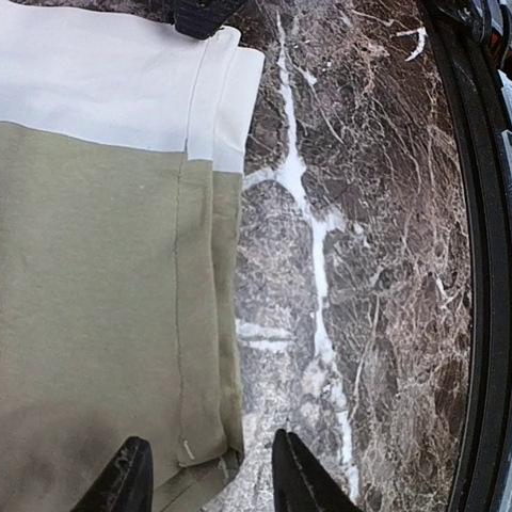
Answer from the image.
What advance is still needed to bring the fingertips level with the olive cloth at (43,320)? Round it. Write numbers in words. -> four centimetres
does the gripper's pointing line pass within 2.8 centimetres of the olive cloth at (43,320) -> no
